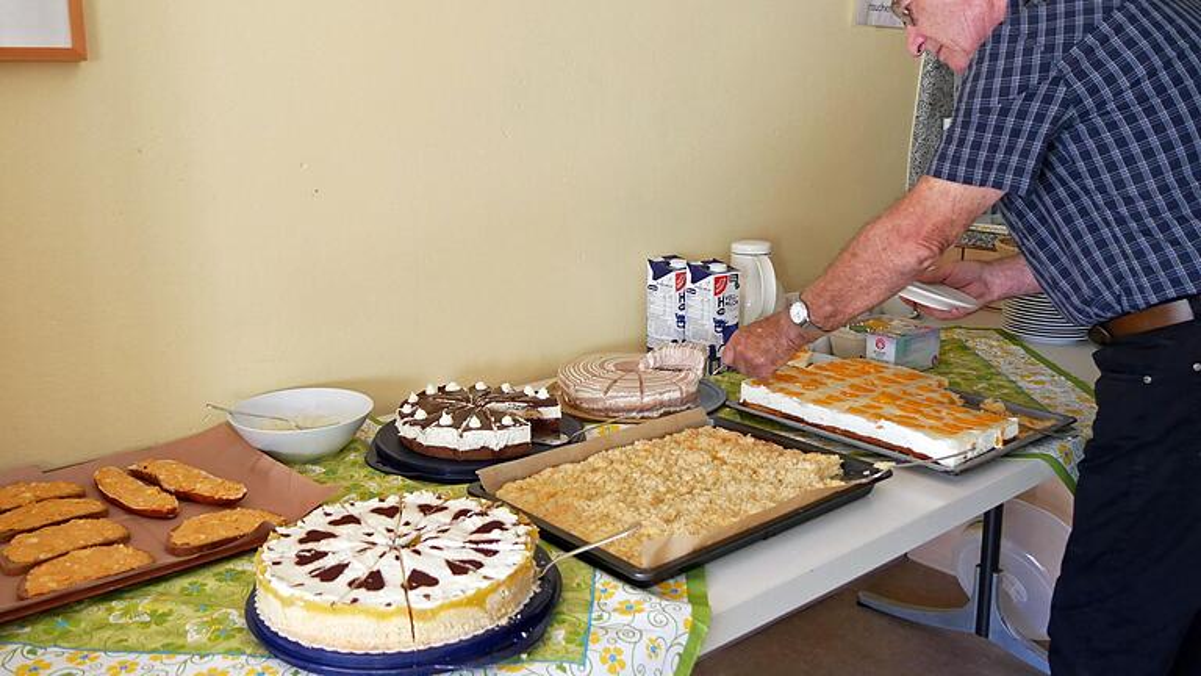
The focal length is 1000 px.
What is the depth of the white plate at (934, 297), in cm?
177.0
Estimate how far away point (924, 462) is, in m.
1.46
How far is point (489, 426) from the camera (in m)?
1.44
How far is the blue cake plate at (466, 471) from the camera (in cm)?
140.1
